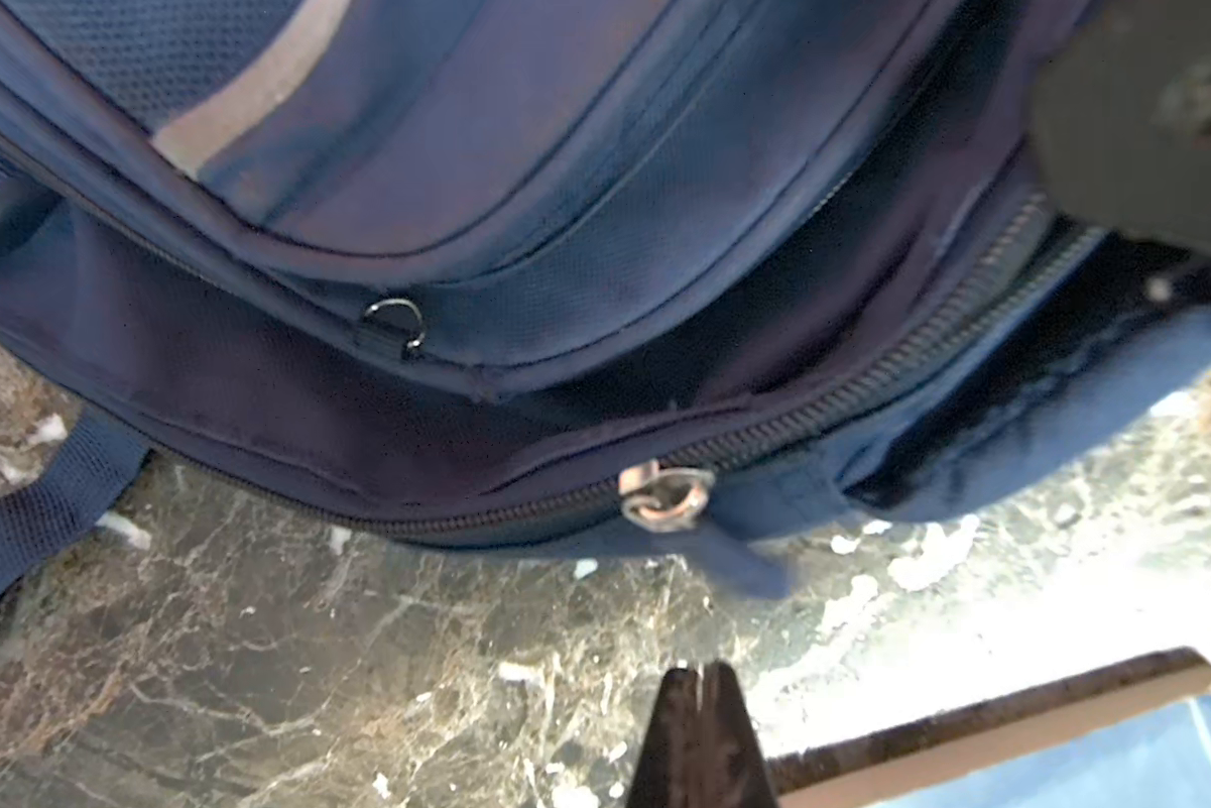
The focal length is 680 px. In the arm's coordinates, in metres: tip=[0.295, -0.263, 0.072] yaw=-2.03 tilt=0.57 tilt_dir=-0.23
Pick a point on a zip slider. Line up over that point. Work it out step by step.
Zip slider: pixel (664, 496)
Going straight down, the gripper lands at: (727, 586)
Gap right in the picture ≈ -0.004 m
Gap up in the picture ≈ 0.027 m
Picture right, in the arm's axes = (cos(yaw), sin(yaw)) = (cos(-2.03), sin(-2.03)) = (-0.443, -0.896)
Picture up, in the arm's axes = (-sin(yaw), cos(yaw)) = (0.896, -0.443)
Move = gap right * picture right + gap up * picture up = -0.004 * (-0.443, -0.896) + 0.027 * (0.896, -0.443) = (0.026, -0.008) m
Target = tip + move = (0.295, -0.263) + (0.026, -0.008) = (0.321, -0.271) m
Length of the move = sqrt(0.026^2 + (-0.008)^2) = 0.027 m
Lined up before the move (within 0.02 m)? 0.027 >= 0.02, so no
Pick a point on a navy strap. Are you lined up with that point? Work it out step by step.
Navy strap: pixel (19, 530)
Going straight down, the gripper lands at: (727, 586)
Gap right in the picture ≈ -0.181 m
Gap up in the picture ≈ 0.008 m
Picture right, in the arm's axes = (cos(yaw), sin(yaw)) = (cos(-2.03), sin(-2.03)) = (-0.443, -0.896)
Picture up, in the arm's axes = (-sin(yaw), cos(yaw)) = (0.896, -0.443)
Move = gap right * picture right + gap up * picture up = -0.181 * (-0.443, -0.896) + 0.008 * (0.896, -0.443) = (0.087, 0.159) m
Target = tip + move = (0.295, -0.263) + (0.087, 0.159) = (0.382, -0.104) m
Length of the move = sqrt(0.087^2 + 0.159^2) = 0.181 m
Lined up (within 0.02 m)? 0.181 >= 0.02, so no
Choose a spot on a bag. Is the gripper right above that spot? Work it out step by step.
Bag: pixel (429, 97)
Going straight down, the gripper lands at: (727, 586)
Gap right in the picture ≈ -0.045 m
Gap up in the picture ≈ 0.087 m
Picture right, in the arm's axes = (cos(yaw), sin(yaw)) = (cos(-2.03), sin(-2.03)) = (-0.443, -0.896)
Picture up, in the arm's axes = (-sin(yaw), cos(yaw)) = (0.896, -0.443)
Move = gap right * picture right + gap up * picture up = -0.045 * (-0.443, -0.896) + 0.087 * (0.896, -0.443) = (0.098, 0.002) m
Target = tip + move = (0.295, -0.263) + (0.098, 0.002) = (0.393, -0.261) m
Length of the move = sqrt(0.098^2 + 0.002^2) = 0.098 m
Lined up (within 0.02 m)? 0.098 >= 0.02, so no
